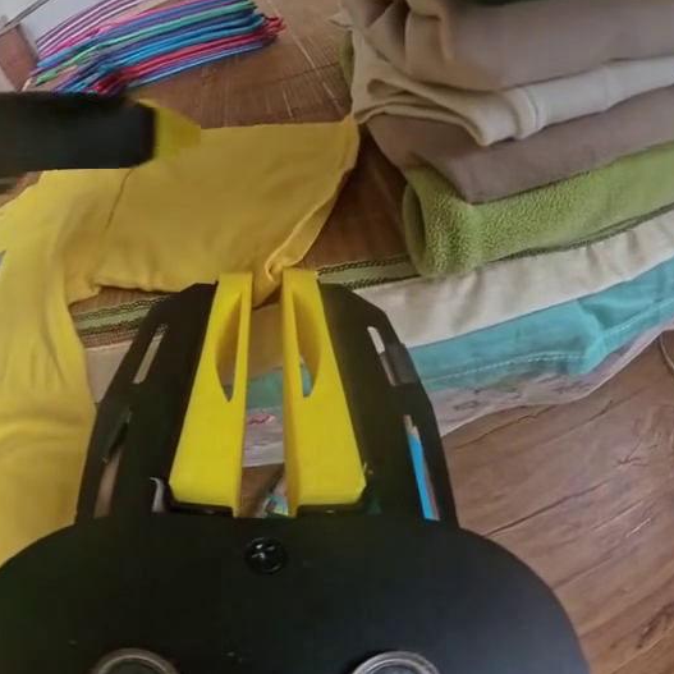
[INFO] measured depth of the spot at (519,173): 17.0 centimeters
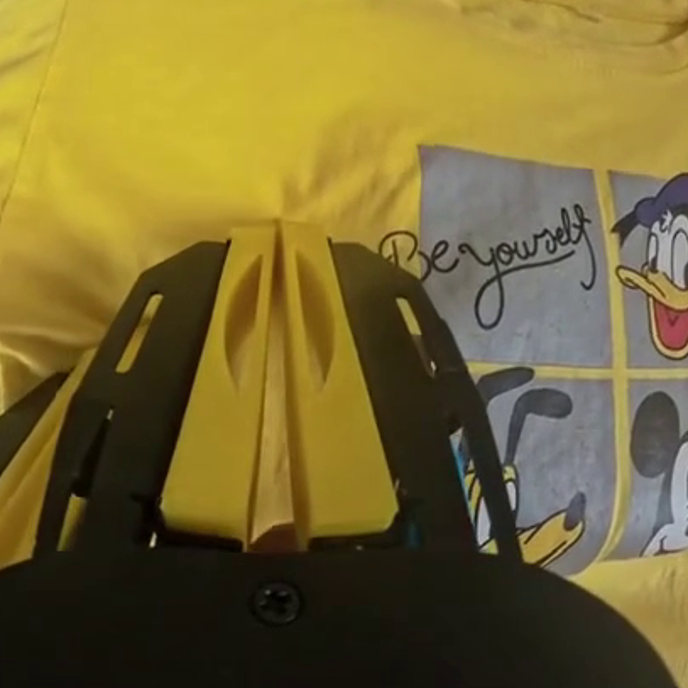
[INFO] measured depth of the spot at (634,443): 21.6 centimeters
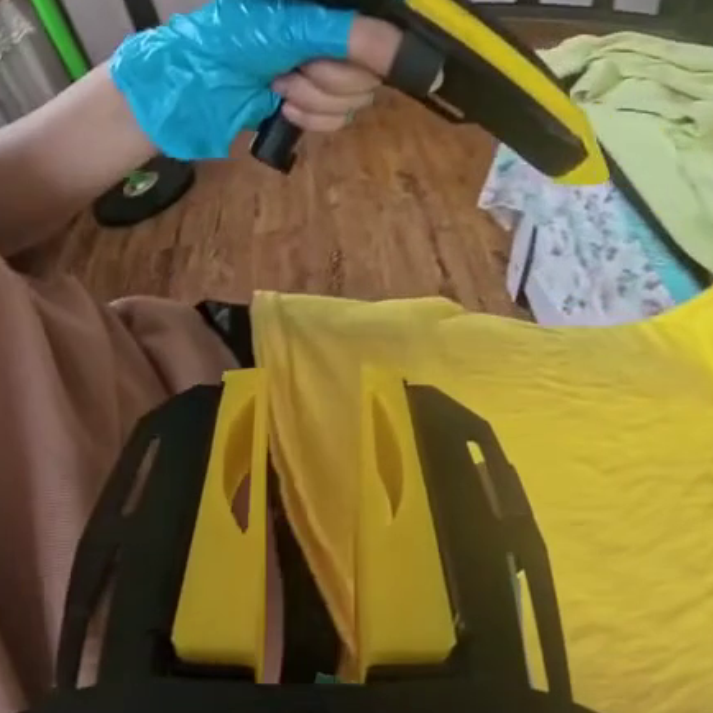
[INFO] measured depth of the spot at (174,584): 6.3 centimeters
